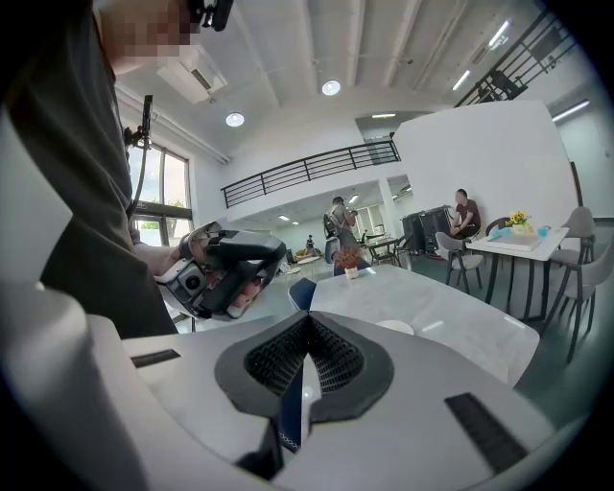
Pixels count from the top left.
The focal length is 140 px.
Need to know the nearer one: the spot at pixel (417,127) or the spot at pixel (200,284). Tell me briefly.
The closer one is the spot at pixel (200,284).
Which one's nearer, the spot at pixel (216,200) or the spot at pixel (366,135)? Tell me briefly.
The spot at pixel (216,200) is closest.
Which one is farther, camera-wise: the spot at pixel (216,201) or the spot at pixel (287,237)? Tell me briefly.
I'd go with the spot at pixel (287,237).
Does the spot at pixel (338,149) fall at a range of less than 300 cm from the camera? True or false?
False
